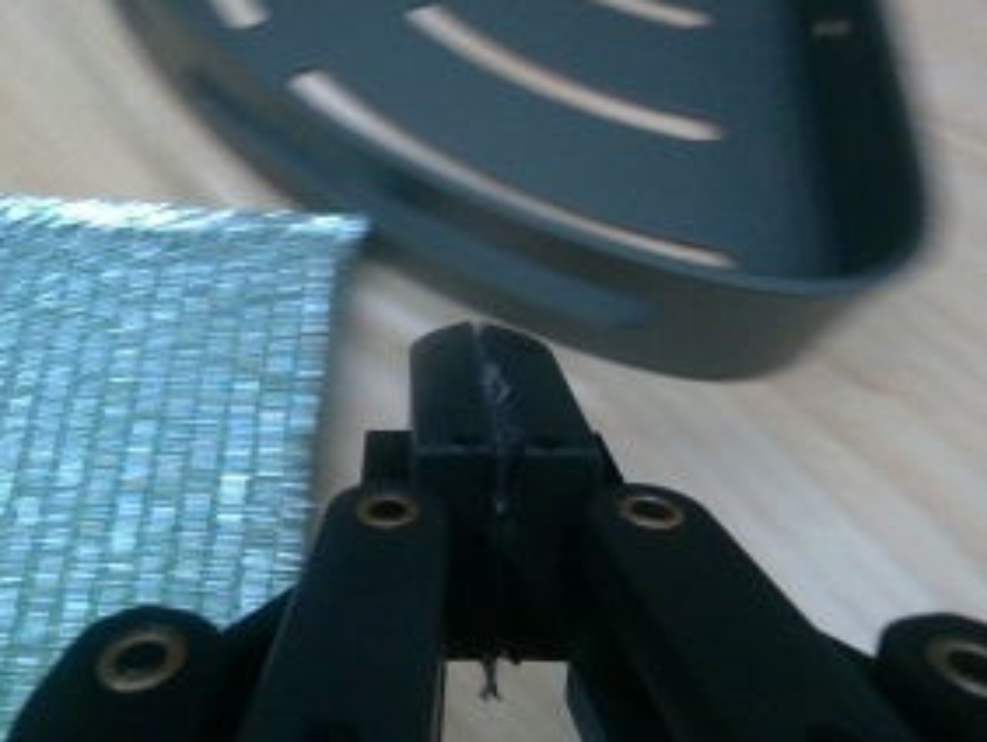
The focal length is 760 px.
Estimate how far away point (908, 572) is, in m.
0.155
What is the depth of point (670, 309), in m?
0.148
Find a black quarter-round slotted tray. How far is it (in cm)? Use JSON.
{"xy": [603, 120], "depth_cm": 19.9}
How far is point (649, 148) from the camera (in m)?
0.196
